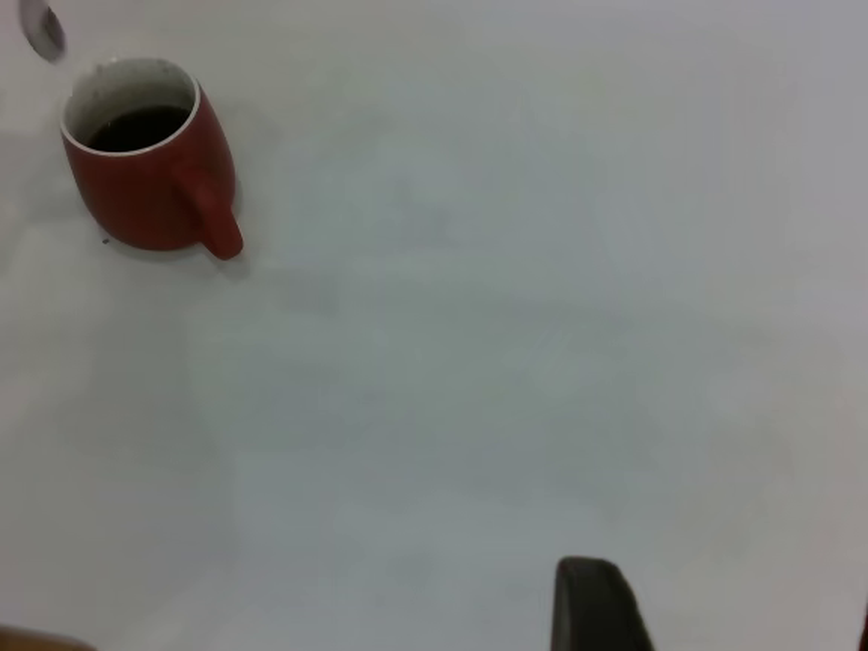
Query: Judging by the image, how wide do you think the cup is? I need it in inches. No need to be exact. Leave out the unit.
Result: 4
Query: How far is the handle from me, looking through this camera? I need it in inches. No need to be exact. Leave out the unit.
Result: 22
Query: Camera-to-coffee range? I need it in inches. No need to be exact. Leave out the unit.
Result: 23
